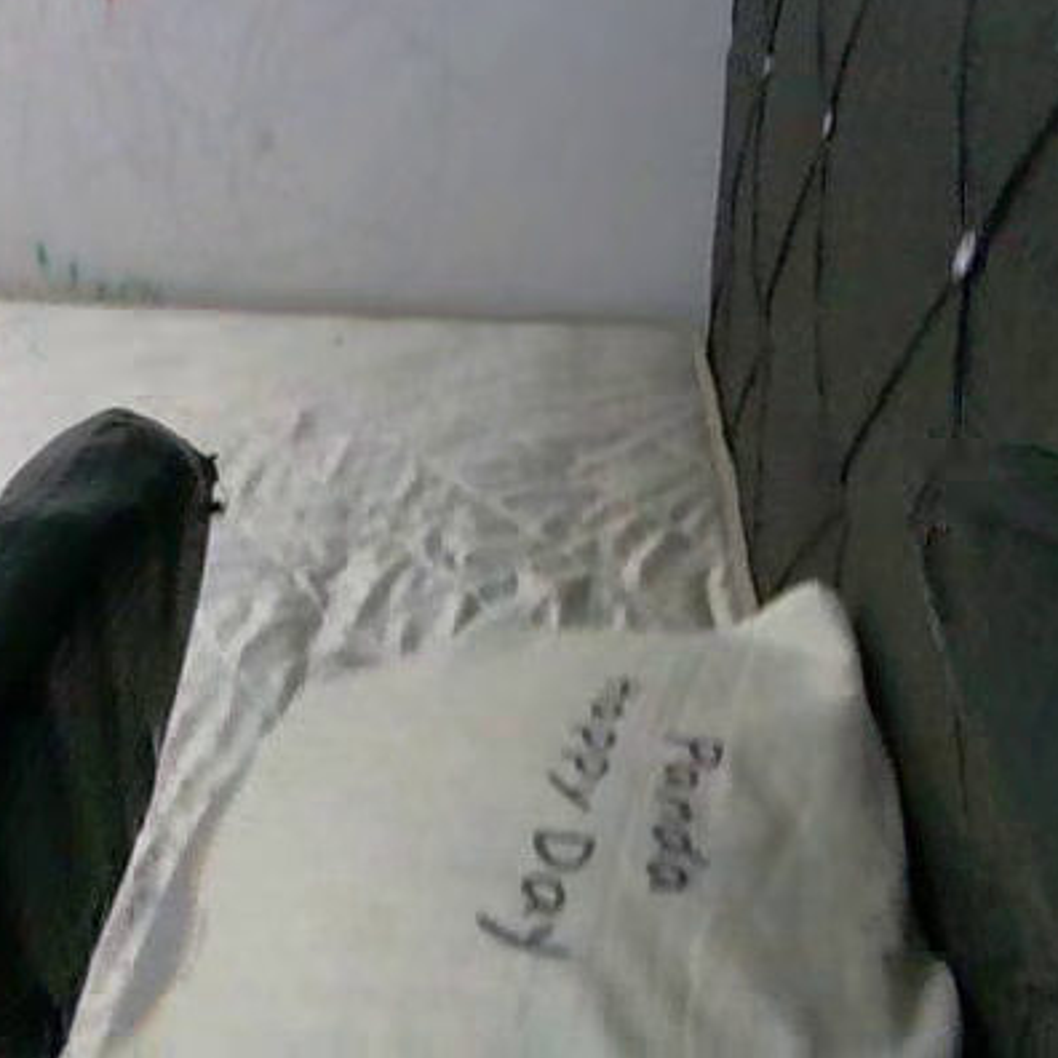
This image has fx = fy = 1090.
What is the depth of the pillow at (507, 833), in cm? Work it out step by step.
Physical span ~ 26.2 cm
Endpoints: (216, 834), (898, 832)
Span in the image = sqrt((898 - 216)**2 + (834 - 832)**2) = 682 px
Distance = focal length * physical span / span in the image = 1090 * 26.2 / 682 = 41.9 cm
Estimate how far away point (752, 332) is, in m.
0.91
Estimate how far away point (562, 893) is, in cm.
38.3
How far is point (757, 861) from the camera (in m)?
0.40
